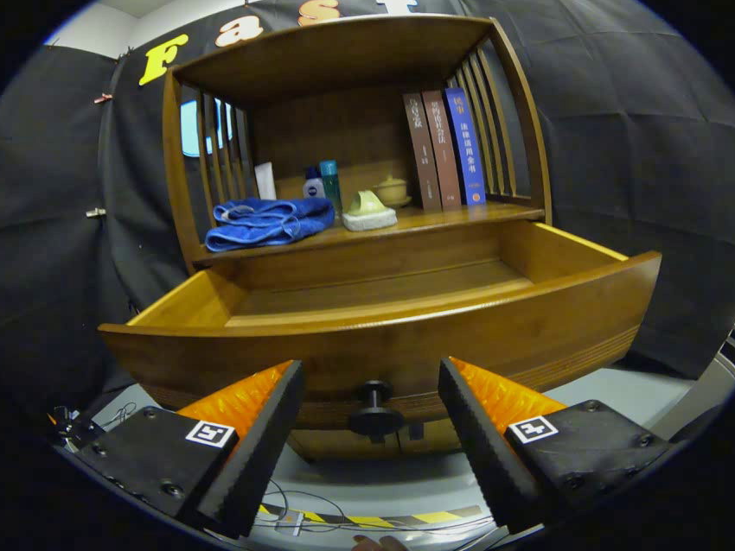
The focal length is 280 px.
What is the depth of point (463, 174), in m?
0.490
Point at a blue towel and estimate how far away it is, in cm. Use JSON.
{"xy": [263, 221], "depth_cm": 40.6}
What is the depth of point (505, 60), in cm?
30.0
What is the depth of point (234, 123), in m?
0.528
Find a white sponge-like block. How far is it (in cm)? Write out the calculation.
Pixel: (382, 219)
Opposite edges: (343, 222), (396, 217)
Apparent size = sqrt((396 - 343)^2 + (222 - 217)^2) = 53 px
True size: about 7.6 cm
Distance from the camera = focal length * true size / apparent size = 280 * 7.6 / 53 = 40.2 cm
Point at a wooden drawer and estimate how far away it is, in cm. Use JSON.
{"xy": [505, 294], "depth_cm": 15.9}
